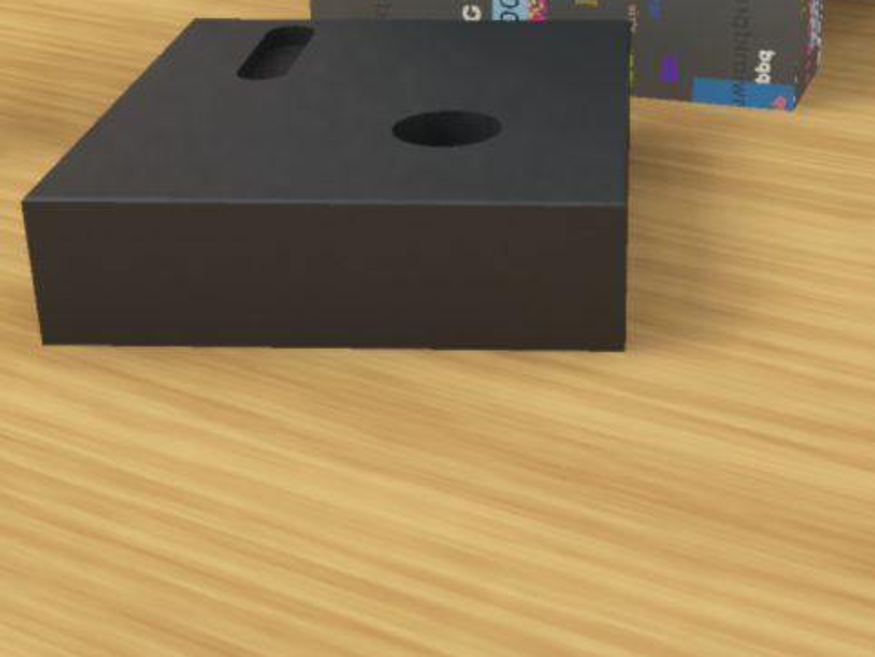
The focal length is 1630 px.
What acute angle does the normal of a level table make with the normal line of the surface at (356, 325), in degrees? 90°
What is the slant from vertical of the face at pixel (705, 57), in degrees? 0°
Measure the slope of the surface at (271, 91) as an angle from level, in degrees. 0°
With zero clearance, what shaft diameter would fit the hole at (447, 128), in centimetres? 2.0 cm
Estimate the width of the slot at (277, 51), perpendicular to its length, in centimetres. 1.0 cm
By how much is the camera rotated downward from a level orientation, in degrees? 26°
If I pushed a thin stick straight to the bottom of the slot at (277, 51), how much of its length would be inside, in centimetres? 0.4 cm
